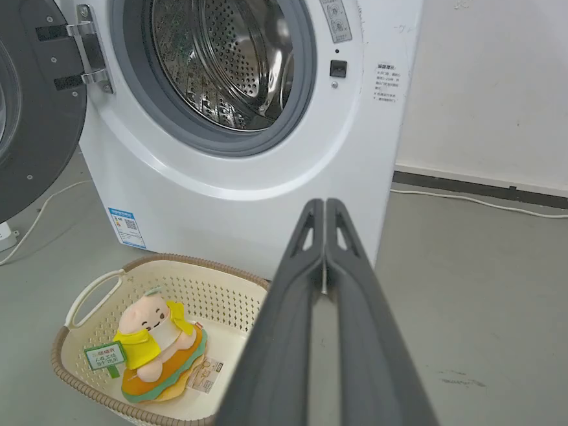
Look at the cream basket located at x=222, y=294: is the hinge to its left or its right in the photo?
Left

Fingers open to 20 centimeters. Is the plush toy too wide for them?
Nope

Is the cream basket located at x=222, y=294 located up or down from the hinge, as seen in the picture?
Down

